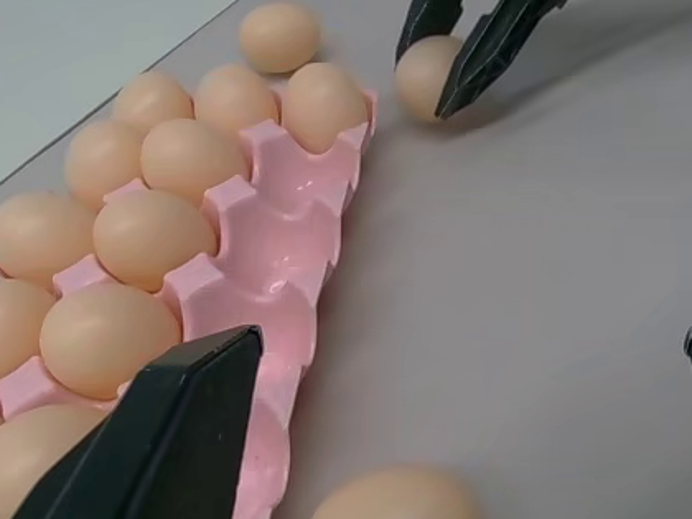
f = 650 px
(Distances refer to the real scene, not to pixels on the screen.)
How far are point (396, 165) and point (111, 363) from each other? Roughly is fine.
17 cm.
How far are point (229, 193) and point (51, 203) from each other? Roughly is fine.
7 cm.
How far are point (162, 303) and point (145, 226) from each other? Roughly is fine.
3 cm.
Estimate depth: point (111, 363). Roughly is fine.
21 cm.
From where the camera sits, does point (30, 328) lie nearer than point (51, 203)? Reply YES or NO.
YES.
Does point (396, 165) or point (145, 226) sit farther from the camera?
Point (396, 165).
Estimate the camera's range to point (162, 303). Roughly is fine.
24 cm.
